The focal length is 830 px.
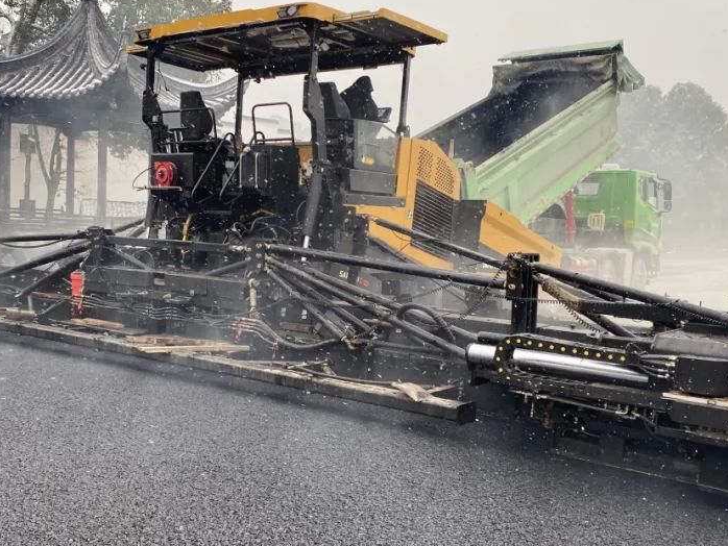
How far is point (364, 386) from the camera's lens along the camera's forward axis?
430 cm

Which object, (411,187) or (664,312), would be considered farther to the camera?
(411,187)

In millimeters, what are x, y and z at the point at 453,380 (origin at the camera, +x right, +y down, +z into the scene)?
(461, 562, 4297)

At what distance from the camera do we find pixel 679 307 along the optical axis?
371 cm

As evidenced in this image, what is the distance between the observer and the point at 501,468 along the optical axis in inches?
151

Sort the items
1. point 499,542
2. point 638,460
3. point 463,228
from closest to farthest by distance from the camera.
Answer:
point 499,542
point 638,460
point 463,228

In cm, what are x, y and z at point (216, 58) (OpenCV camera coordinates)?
(-121, -176, 680)

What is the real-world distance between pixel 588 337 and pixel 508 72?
6.50 meters

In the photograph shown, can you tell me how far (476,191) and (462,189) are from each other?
0.24 m

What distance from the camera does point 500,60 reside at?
32.9 ft

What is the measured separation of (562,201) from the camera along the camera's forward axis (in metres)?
11.0

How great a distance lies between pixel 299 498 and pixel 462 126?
7.22 metres

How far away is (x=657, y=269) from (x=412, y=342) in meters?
10.3

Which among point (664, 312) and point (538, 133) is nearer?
point (664, 312)

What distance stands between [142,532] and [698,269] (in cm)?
1895

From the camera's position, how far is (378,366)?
4704mm

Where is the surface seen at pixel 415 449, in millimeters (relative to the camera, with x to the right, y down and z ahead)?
(256, 881, 4096)

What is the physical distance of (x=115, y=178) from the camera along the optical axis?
29.7 meters

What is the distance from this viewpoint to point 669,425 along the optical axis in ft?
11.1

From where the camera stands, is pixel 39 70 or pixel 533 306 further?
pixel 39 70

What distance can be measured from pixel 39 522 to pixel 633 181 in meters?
10.7

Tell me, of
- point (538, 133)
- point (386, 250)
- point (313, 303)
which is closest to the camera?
point (313, 303)

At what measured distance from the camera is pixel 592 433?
3735 mm
